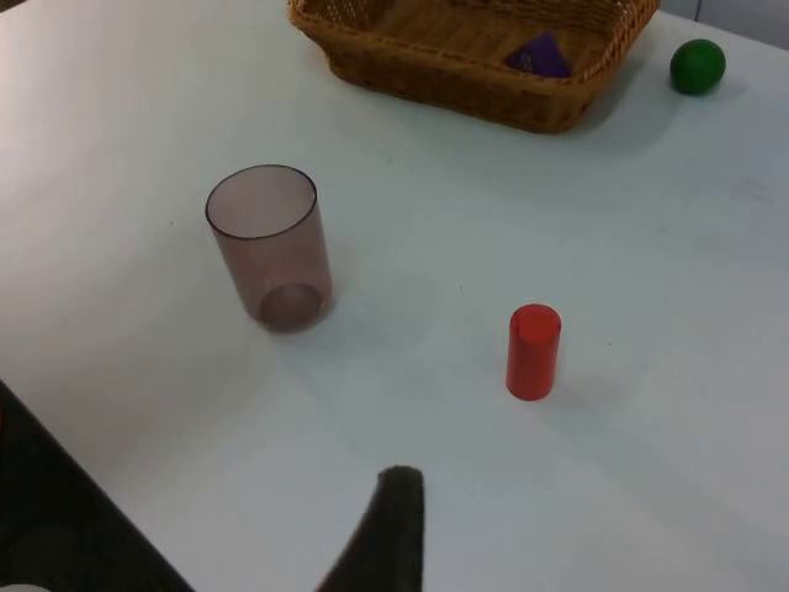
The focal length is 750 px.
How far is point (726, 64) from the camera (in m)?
0.69
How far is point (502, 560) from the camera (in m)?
0.40
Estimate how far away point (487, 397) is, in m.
0.47
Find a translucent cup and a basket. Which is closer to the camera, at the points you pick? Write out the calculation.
Translucent cup: at (261, 210), depth ≈ 49.9 cm
Basket: at (434, 52), depth ≈ 60.9 cm
Compare the depths: 49.9 < 60.9
Answer: translucent cup
